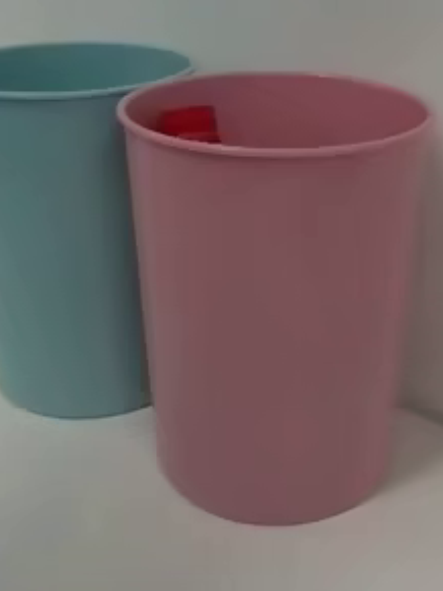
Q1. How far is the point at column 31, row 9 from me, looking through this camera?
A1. approximately 0.664 meters

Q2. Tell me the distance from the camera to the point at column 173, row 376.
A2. approximately 0.427 meters

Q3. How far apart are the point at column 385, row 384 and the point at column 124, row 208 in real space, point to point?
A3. approximately 0.181 meters

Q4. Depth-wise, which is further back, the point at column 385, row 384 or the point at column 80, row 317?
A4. the point at column 80, row 317

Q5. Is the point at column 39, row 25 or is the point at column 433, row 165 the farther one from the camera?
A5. the point at column 39, row 25

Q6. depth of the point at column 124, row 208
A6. approximately 0.474 meters

